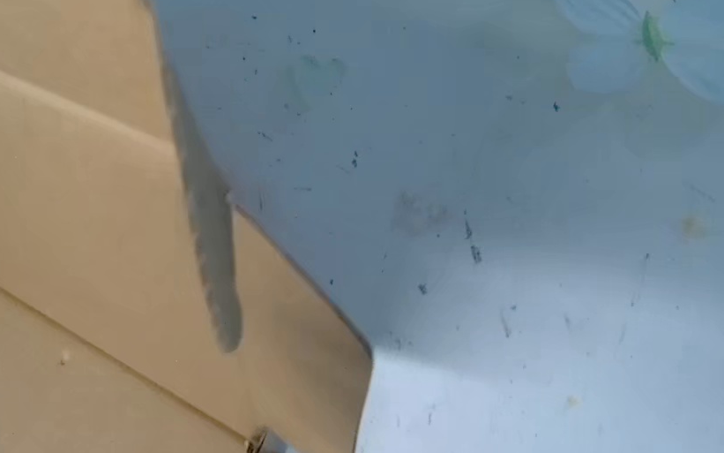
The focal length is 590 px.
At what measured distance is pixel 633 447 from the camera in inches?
11.63

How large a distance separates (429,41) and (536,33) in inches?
2.41

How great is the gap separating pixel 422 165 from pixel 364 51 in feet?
0.262

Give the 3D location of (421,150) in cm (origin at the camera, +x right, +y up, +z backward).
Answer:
(3.1, 4.1, -34.5)

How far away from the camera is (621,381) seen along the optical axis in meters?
0.304

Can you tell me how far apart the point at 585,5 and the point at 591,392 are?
0.674 ft

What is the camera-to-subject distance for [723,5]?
1.192ft

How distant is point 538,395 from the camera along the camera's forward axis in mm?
303

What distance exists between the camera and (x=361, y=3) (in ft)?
1.242

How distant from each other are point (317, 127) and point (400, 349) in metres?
0.128

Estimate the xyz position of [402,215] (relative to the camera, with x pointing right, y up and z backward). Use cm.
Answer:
(2.0, 0.6, -33.4)

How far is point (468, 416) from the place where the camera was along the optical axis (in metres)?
0.301

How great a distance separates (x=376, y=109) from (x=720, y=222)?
17.9 centimetres

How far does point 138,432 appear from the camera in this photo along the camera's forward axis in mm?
301

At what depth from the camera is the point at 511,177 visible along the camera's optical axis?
0.338 metres

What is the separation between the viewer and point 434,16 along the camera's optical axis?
1.220 feet

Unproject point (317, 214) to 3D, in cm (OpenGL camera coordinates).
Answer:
(-2.7, 0.7, -33.6)
